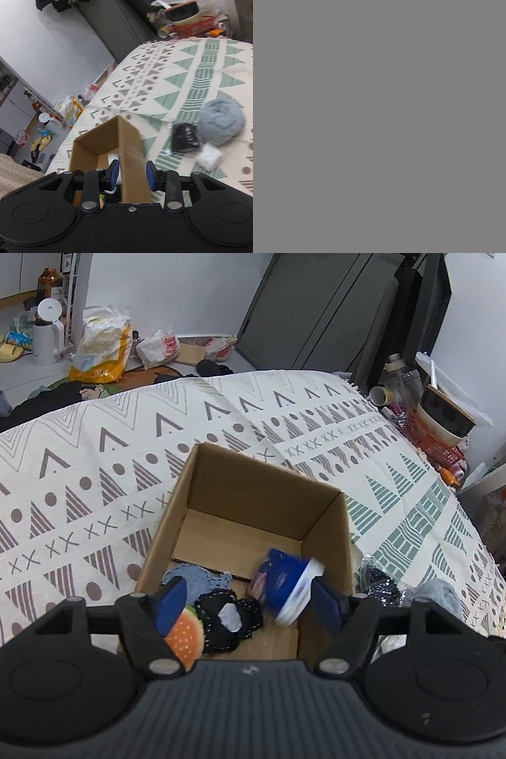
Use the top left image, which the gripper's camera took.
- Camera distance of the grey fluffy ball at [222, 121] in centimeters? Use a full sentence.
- The grey fluffy ball at [222, 121] has a depth from the camera of 19.6 cm.
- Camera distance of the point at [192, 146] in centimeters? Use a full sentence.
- The point at [192, 146] has a depth from the camera of 24.3 cm.
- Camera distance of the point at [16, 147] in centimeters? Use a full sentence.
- The point at [16, 147] has a depth from the camera of 223.5 cm.
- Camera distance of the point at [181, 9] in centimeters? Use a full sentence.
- The point at [181, 9] has a depth from the camera of 40.9 cm.
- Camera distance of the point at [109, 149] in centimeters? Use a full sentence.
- The point at [109, 149] has a depth from the camera of 39.5 cm.
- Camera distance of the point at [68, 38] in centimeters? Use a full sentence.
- The point at [68, 38] has a depth from the camera of 120.1 cm.
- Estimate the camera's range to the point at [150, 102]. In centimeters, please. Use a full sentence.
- From where the picture was taken, the point at [150, 102] is about 41.8 cm away.
